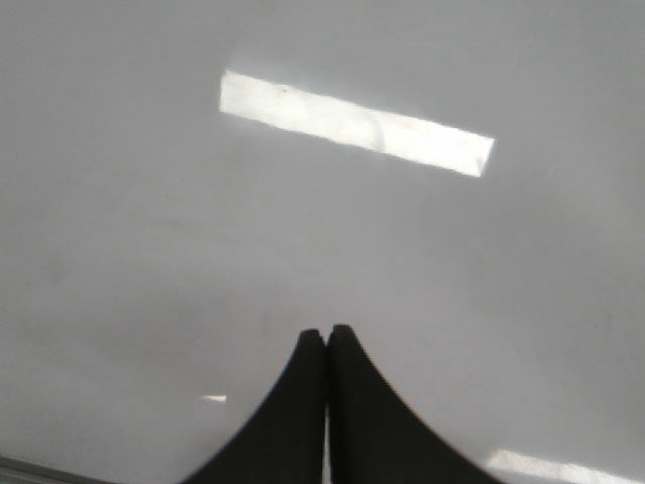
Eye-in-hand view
the whiteboard at pixel x=151, y=222 horizontal side vs hand: left
remaining gripper advance to the whiteboard at pixel x=151, y=222: 3.4 inches
